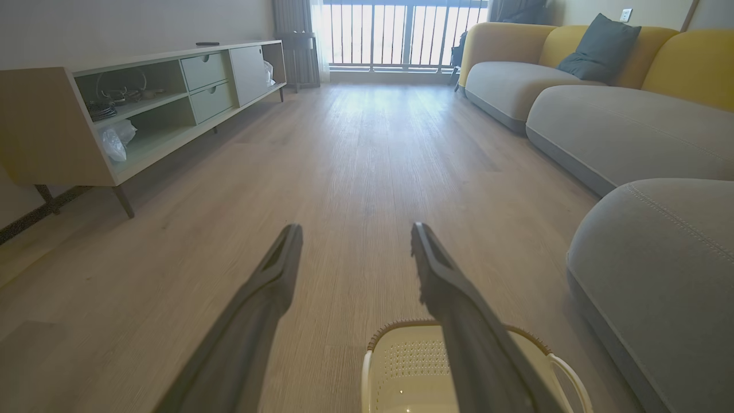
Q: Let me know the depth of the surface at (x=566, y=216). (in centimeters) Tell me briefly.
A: Estimated at 103 cm.
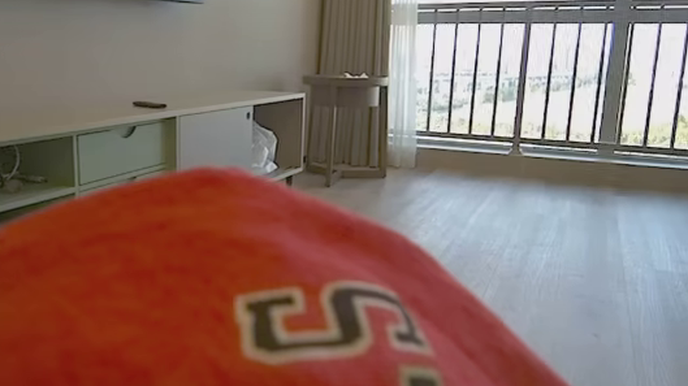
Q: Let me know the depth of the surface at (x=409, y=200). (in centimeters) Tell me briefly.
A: Estimated at 304 cm.
